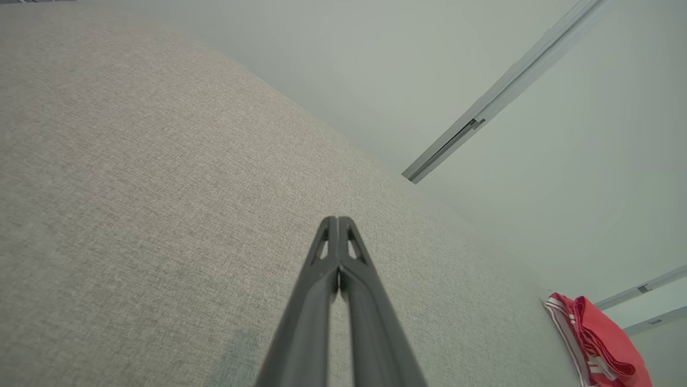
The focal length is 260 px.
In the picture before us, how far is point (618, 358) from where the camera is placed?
0.364m

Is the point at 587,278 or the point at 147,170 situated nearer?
the point at 147,170

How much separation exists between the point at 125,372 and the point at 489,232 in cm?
99.3

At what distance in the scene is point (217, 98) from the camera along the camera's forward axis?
287 millimetres

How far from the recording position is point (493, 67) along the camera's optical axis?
1.984ft

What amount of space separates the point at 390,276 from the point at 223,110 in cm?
24.4

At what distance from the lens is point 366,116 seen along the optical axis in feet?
2.310

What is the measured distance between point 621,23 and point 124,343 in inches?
36.75

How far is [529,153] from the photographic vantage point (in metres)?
0.725

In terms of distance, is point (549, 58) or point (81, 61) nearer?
point (81, 61)

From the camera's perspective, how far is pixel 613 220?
2.675 feet

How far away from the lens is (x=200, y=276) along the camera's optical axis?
0.161 m

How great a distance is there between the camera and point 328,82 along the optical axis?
2.162 feet

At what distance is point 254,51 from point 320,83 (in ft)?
0.568

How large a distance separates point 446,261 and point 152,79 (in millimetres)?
385

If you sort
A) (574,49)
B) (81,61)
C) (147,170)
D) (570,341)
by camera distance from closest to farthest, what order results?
1. (147,170)
2. (81,61)
3. (570,341)
4. (574,49)

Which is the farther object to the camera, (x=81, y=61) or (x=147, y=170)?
(x=81, y=61)

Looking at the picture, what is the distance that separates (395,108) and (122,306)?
67.7cm

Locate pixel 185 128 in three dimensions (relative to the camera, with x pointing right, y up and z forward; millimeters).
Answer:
(-139, 67, 228)

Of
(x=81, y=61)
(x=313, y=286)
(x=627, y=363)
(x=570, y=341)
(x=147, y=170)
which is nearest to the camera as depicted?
(x=313, y=286)

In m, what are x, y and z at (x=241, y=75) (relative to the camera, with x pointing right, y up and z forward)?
(-0.144, 0.183, 0.367)

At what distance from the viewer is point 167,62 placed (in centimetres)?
28.1

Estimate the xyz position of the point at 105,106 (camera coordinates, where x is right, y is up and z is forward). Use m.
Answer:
(-0.185, 0.076, 0.196)
